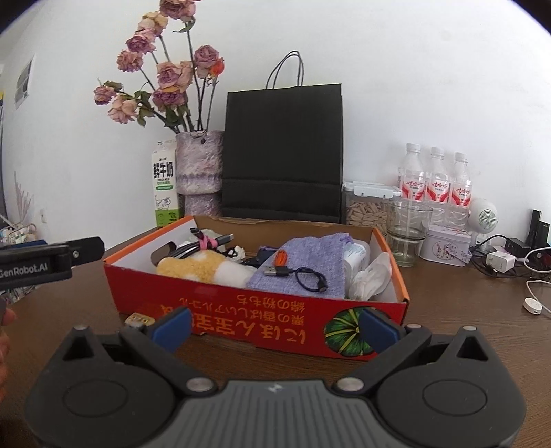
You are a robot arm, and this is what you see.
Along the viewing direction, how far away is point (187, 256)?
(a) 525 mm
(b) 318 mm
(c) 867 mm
b
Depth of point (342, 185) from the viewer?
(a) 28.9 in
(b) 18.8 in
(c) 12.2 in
b
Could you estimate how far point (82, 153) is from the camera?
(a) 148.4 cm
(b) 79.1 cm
b
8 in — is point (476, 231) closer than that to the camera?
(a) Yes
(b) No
b
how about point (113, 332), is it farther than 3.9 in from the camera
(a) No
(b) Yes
b
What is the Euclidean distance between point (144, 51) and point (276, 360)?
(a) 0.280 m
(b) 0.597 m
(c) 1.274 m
b
